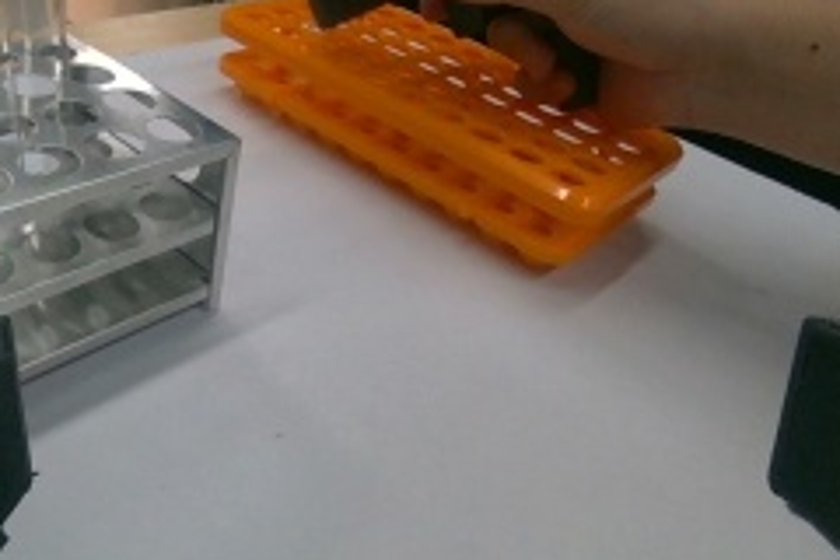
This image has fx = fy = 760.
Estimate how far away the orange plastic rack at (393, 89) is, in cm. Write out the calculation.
Real span ~ 24.5 cm
Edge pixels: (226, 19), (632, 215)
Span in the image = sqrt((632 - 226)**2 + (215 - 19)**2) = 451 px
Distance = focal length * real span / span in the image = 760 * 24.5 / 451 = 41.3 cm
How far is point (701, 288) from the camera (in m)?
0.39
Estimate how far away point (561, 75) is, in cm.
37.9
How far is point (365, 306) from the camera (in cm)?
32.3
